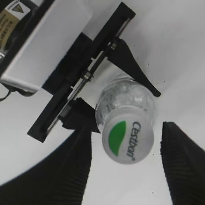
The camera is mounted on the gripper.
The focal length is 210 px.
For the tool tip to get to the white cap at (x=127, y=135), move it 0.0 inches right, 0.1 inches up and 0.0 inches back.
